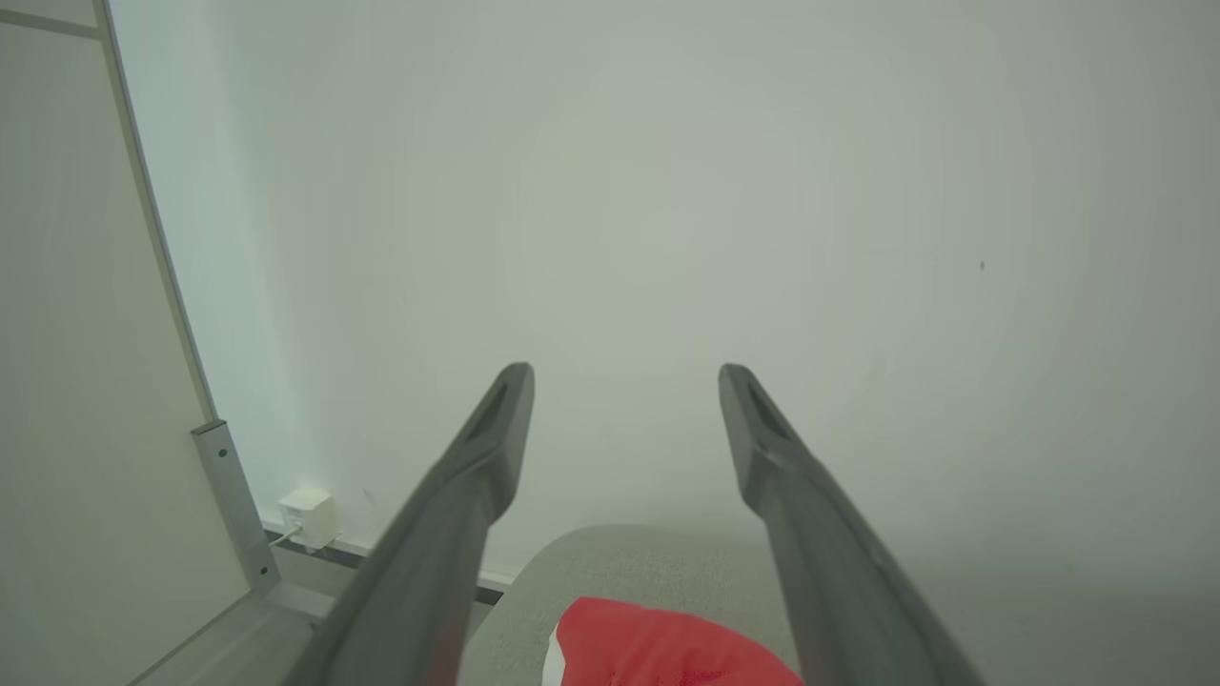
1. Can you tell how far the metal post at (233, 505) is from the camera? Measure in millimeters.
758 mm
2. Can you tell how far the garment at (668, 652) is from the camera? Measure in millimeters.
270 mm
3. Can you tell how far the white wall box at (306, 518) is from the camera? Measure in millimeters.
811 mm
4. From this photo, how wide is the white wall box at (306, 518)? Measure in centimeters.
9.6 cm
